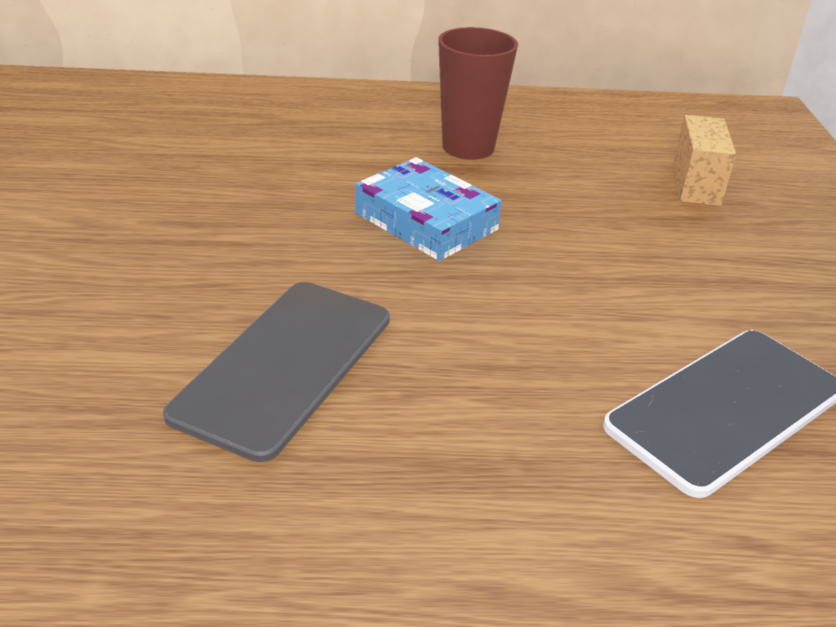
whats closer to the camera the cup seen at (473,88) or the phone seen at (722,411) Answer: the phone
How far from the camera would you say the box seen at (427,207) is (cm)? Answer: 67.1 centimeters
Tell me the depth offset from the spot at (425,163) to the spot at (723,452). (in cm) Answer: -21.8 centimeters
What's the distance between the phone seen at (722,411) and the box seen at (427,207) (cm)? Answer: 25.9 centimeters
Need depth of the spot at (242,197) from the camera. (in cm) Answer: 72.3 centimeters
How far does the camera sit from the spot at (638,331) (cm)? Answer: 60.9 centimeters
